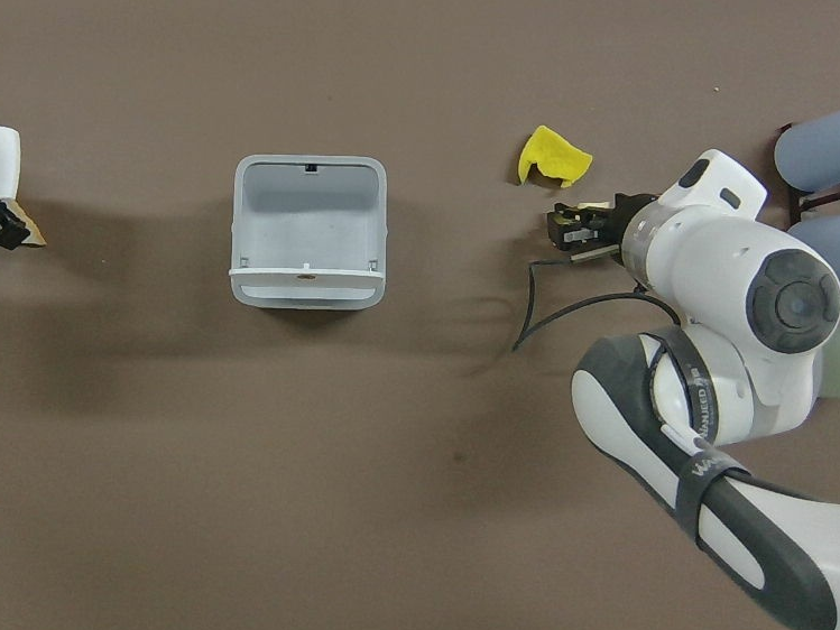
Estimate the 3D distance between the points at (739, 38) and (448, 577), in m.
0.716
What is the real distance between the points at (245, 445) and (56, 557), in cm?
23.1
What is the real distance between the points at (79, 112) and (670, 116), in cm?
69.1
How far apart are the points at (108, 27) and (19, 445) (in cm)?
49.3
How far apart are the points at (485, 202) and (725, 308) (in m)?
0.366
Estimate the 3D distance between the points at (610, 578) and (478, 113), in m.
0.536
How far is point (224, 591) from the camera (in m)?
0.824
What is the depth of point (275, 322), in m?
0.863
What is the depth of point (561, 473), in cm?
85.2
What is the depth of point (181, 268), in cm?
87.5
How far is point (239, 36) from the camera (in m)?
0.919
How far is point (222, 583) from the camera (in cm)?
82.5
